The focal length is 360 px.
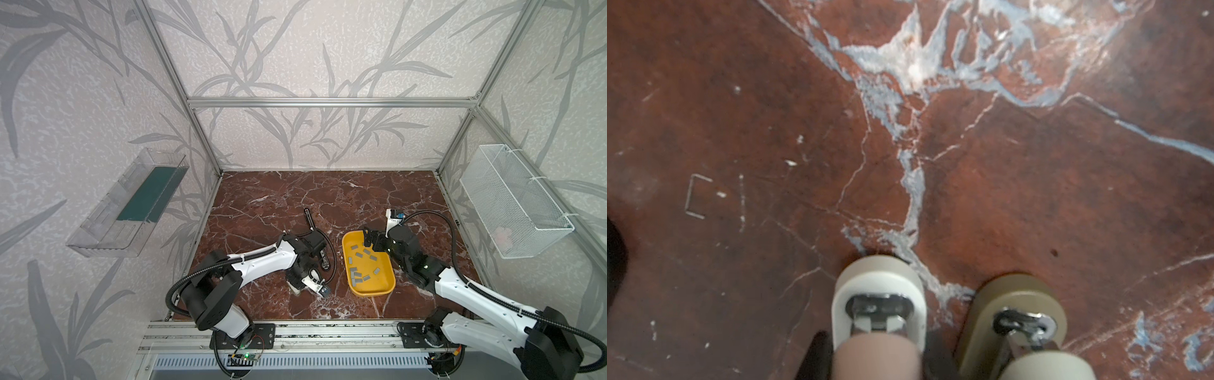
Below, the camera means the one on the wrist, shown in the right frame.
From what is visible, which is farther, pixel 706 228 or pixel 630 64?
pixel 706 228

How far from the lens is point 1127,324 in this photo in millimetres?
129

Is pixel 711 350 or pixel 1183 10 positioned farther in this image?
pixel 711 350

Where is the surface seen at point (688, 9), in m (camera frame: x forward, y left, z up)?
(0.081, 0.055, 0.042)

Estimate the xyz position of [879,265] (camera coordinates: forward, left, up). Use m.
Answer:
(0.106, 0.010, -0.020)

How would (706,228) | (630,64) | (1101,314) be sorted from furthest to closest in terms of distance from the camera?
(1101,314) → (706,228) → (630,64)

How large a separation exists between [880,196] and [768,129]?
0.04m

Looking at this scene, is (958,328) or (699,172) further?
(958,328)

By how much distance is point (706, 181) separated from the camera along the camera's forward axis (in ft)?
0.33

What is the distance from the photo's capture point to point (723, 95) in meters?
0.09

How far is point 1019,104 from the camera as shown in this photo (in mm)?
96

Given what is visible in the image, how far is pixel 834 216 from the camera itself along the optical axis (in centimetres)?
10.7

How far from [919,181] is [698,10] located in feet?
0.23

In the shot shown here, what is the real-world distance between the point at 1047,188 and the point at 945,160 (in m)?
0.03

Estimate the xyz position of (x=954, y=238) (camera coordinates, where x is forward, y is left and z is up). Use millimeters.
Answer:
(112, -13, -13)

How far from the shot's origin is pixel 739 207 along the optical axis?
10.4 centimetres

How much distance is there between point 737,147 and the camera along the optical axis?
96 mm

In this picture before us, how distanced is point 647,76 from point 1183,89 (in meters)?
0.14

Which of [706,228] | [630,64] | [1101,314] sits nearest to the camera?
[630,64]

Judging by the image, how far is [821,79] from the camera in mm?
90

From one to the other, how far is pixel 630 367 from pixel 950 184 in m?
0.13

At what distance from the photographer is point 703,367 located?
12.9 cm

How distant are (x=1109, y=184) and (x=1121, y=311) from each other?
44 millimetres
